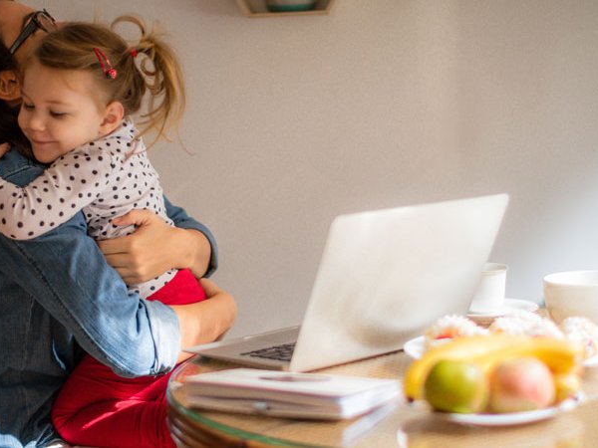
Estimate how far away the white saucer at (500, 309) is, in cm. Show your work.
Endpoints: (468, 312), (539, 305)
Real size ~ 11.0 cm
Apparent size = sqrt((539 - 468)**2 + (312 - 305)**2) = 71 px
Focal length ~ 1090 px
Distance from the camera = focal length * real size / apparent size = 1090 * 11.0 / 71 = 168.9 cm
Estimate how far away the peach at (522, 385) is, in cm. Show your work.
Endpoints: (489, 387), (556, 387)
Real size ~ 6.6 cm
Apparent size = 556 - 489 = 67 px
Distance from the camera = focal length * real size / apparent size = 1090 * 6.6 / 67 = 107.4 cm
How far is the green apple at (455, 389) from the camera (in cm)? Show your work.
Endpoints: (423, 386), (487, 386)
Real size ~ 6.3 cm
Apparent size = 487 - 423 = 64 px
Distance from the camera = focal length * real size / apparent size = 1090 * 6.3 / 64 = 107.3 cm
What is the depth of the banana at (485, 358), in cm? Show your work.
Endpoints: (409, 366), (581, 367)
Real size ~ 17.5 cm
Apparent size = sqrt((581 - 409)**2 + (367 - 366)**2) = 172 px
Distance from the camera = focal length * real size / apparent size = 1090 * 17.5 / 172 = 110.9 cm
